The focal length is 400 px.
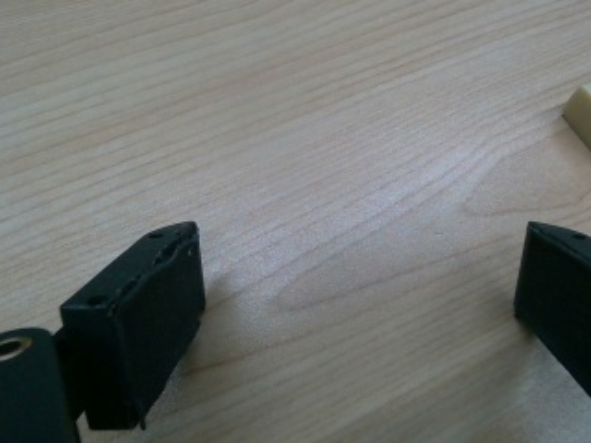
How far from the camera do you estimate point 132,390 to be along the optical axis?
65 mm

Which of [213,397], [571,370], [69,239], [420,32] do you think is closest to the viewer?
[571,370]

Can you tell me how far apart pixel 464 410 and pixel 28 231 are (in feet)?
0.408

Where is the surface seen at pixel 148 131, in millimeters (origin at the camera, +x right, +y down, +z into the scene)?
(-47, -29, 133)

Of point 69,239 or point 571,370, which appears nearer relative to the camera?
point 571,370

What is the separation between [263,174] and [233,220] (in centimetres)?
1.7

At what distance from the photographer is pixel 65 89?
0.144 metres

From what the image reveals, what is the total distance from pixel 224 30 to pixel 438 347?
0.135 m

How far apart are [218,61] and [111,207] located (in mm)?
65

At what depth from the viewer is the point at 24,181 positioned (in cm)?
12.6

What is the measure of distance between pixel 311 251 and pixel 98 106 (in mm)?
90

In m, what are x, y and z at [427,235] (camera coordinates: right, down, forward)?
(0.037, 0.004, 0.110)

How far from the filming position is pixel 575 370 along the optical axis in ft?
0.231

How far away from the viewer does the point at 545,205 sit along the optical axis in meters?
0.112

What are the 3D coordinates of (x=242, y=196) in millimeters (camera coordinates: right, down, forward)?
(-15, -7, 119)

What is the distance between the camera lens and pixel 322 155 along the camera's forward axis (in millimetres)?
124

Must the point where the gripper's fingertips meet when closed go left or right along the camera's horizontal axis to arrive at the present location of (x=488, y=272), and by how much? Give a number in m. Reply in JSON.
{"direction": "right", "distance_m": 0.035}

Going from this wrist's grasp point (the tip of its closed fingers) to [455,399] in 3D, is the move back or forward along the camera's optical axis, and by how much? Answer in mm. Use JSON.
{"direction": "back", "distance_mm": 22}

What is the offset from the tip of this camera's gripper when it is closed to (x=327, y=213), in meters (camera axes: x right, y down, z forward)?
(-0.008, -0.010, 0.002)

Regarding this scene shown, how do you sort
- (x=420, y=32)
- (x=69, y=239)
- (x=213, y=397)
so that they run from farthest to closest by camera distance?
(x=420, y=32) → (x=69, y=239) → (x=213, y=397)

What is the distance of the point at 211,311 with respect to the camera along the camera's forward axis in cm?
10.4

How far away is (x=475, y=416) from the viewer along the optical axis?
0.088 m

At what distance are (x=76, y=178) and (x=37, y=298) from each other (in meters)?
0.037

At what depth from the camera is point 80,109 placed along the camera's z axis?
0.455 ft

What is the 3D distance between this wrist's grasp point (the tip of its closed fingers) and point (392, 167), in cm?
2.9

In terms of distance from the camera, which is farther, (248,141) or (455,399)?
(248,141)

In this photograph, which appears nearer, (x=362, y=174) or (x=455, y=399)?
(x=455, y=399)
